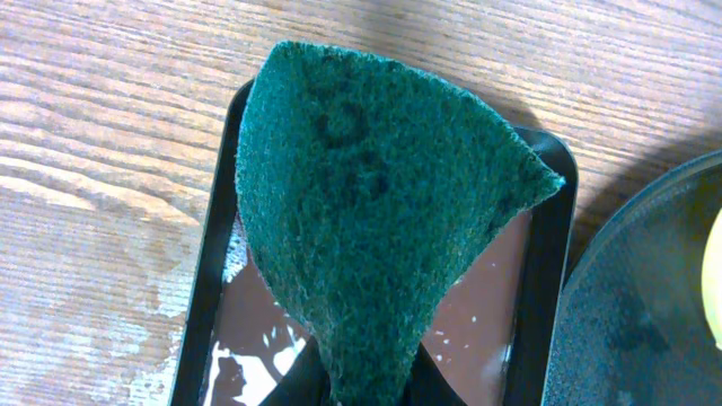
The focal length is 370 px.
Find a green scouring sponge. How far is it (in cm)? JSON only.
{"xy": [389, 173], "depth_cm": 6.6}
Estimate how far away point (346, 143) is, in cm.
6.5
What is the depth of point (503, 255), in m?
0.223
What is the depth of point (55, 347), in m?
0.205
